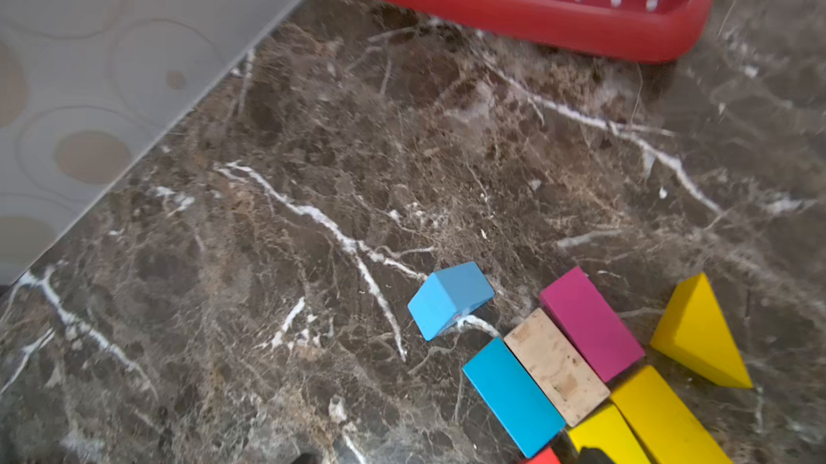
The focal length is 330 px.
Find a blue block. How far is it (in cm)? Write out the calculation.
Pixel: (532, 421)
Edge pixels: (494, 412), (533, 381)
Size in pixels = √((533 - 494)² + (412 - 381)²) = 50 px
Real size ≈ 2.9 cm
Distance = focal length × real size / size in pixels = 330 × 2.9 / 50 = 19.1 cm
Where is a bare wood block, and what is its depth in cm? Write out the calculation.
Pixel: (568, 382)
Edge pixels: (536, 383), (576, 350)
Size in pixels = √((576 - 536)² + (383 - 350)²) = 52 px
Real size ≈ 2.9 cm
Distance = focal length × real size / size in pixels = 330 × 2.9 / 52 = 18.4 cm
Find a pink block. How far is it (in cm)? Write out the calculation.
Pixel: (572, 299)
Edge pixels: (571, 340), (611, 309)
Size in pixels = √((611 - 571)² + (340 - 309)²) = 51 px
Real size ≈ 3.0 cm
Distance = focal length × real size / size in pixels = 330 × 3.0 / 51 = 19.4 cm
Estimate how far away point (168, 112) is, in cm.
36.7
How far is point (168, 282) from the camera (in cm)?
27.4
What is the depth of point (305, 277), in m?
0.25
